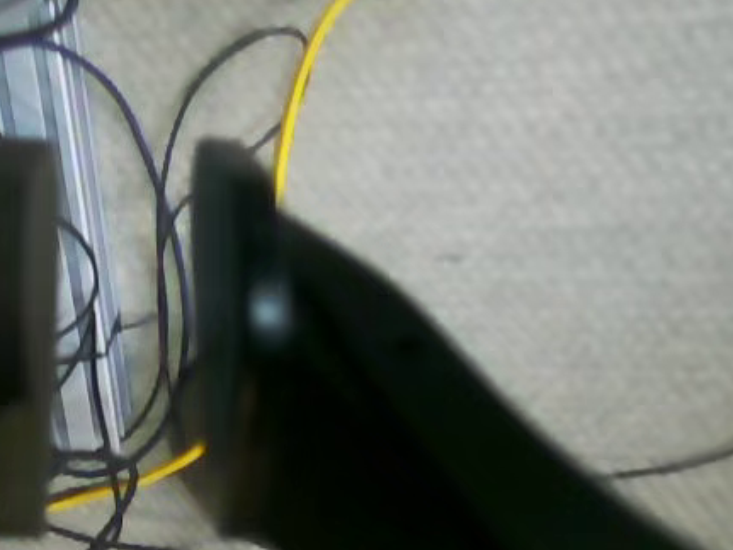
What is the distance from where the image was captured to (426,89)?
654 millimetres

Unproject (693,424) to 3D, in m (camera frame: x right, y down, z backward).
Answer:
(0.227, 0.109, -0.769)

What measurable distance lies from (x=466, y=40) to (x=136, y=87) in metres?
0.222

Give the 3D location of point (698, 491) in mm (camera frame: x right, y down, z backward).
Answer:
(238, 162, -795)

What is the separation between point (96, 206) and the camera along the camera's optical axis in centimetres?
67.1

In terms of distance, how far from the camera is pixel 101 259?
27.16 inches

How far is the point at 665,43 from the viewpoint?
2.140ft

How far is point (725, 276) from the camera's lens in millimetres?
721

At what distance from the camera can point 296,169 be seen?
672 mm

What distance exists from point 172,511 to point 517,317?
33.8cm

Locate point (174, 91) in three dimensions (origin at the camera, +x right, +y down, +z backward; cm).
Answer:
(-13.5, -13.0, -64.5)

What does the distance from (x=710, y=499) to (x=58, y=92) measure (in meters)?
0.575

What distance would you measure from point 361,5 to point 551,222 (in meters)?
0.200

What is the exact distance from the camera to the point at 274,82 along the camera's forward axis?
647 mm

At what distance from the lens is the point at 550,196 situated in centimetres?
68.9

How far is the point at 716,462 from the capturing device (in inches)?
30.86

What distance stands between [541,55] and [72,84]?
0.310m
